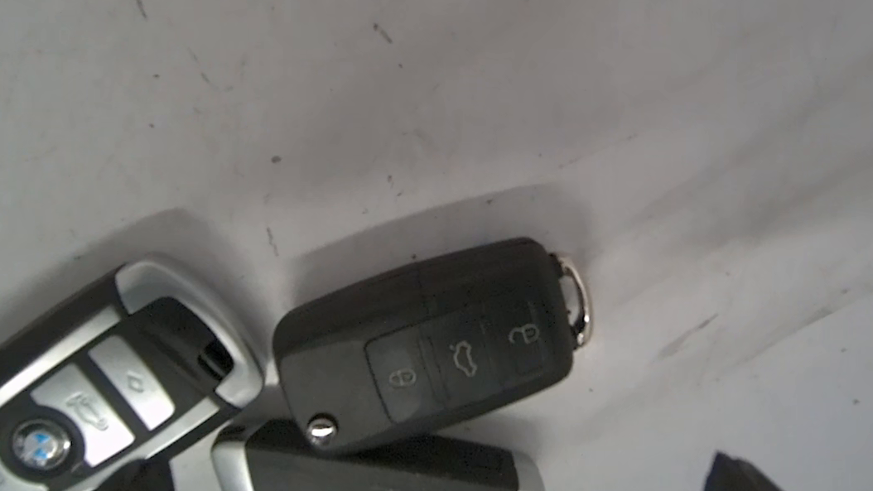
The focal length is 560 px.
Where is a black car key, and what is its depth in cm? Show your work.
Pixel: (450, 334)
Edges: (408, 265), (462, 420)
Span in the image = sqrt((462 - 408)**2 + (420 - 265)**2) = 164 px
Physical span ~ 3.4 cm
Depth = focal length * physical span / span in the image = 560 * 3.4 / 164 = 11.6 cm
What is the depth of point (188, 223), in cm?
12.5
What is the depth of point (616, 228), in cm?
13.0
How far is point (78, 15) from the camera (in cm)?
11.4
